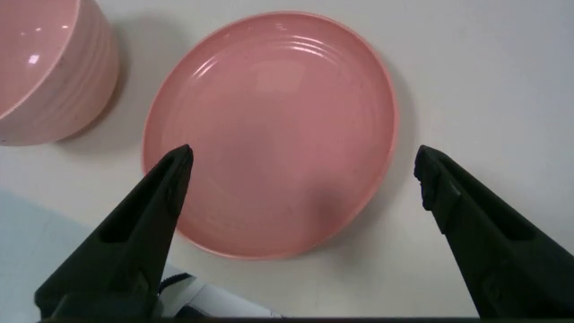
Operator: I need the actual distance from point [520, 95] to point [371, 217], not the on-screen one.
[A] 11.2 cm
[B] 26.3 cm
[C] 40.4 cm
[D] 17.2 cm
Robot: [A]
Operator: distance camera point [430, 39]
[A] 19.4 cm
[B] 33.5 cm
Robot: [A]
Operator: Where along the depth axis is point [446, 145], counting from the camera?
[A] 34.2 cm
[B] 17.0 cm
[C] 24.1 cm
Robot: [B]
